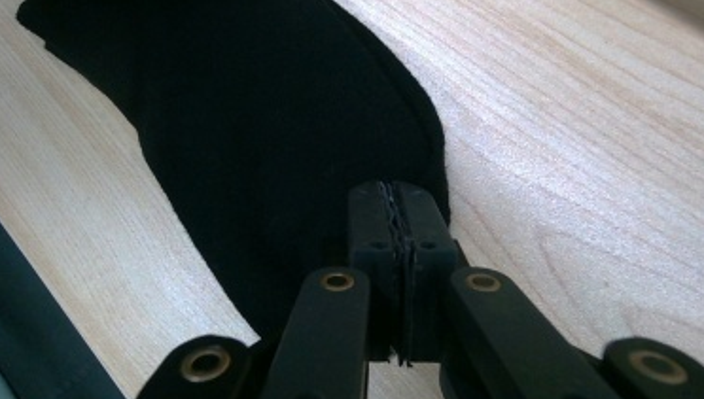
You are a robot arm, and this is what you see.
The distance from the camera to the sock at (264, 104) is 12.8 cm.
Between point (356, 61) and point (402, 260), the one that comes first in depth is point (402, 260).
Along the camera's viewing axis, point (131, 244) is 14.6 cm out.
